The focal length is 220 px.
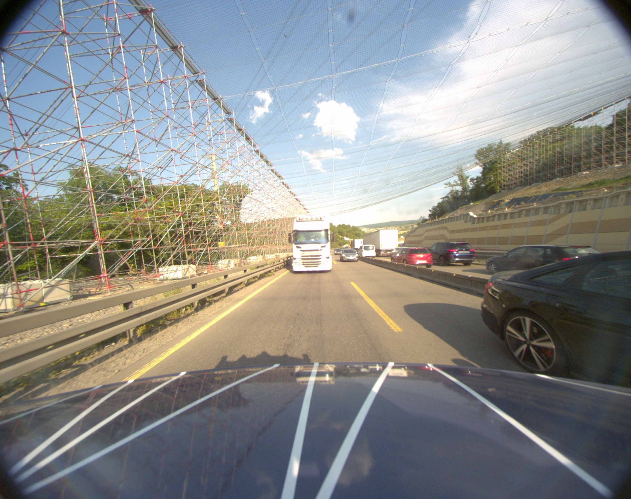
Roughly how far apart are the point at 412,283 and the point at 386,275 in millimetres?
2748

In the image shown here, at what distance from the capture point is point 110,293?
11280 mm

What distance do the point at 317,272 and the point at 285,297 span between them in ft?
25.6

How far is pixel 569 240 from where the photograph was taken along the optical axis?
160 ft

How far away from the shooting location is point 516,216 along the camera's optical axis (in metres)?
63.4

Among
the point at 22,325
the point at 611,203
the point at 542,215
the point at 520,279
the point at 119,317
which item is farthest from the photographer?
the point at 542,215

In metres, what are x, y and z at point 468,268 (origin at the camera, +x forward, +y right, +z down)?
(14.42, 9.90, 1.10)

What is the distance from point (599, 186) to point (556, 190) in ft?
43.4

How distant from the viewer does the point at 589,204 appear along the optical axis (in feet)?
151

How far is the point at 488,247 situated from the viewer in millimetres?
72768

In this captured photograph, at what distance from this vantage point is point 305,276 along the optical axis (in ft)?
43.5

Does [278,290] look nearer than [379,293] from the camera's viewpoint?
No

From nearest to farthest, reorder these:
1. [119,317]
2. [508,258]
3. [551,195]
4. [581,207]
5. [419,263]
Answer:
[119,317] < [508,258] < [419,263] < [581,207] < [551,195]

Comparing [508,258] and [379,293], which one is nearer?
[379,293]

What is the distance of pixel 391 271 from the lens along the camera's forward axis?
14.4m

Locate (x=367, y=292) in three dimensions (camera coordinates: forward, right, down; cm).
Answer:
(806, 186, 146)

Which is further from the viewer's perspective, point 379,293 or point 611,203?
point 611,203

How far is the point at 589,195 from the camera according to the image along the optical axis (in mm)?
47308

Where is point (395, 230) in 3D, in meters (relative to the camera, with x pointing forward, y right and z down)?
(32.34, 11.52, -3.12)

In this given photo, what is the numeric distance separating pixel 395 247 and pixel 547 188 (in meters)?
77.0

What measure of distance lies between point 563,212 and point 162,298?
76360 mm

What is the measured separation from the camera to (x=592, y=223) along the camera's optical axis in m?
44.9

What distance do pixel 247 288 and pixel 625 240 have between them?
216ft
